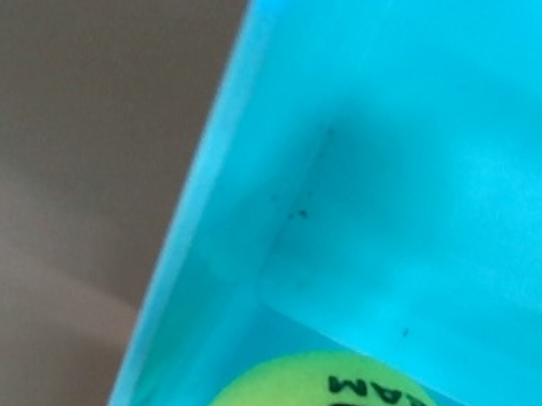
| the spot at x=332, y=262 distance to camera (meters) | 0.23 |
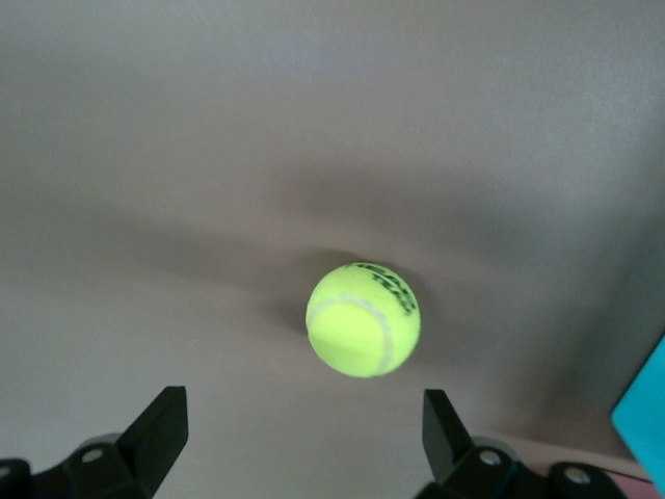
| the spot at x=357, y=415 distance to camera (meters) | 0.25 |
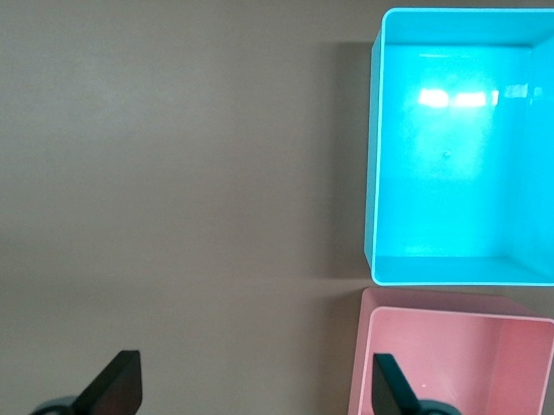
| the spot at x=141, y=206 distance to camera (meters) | 0.53 |
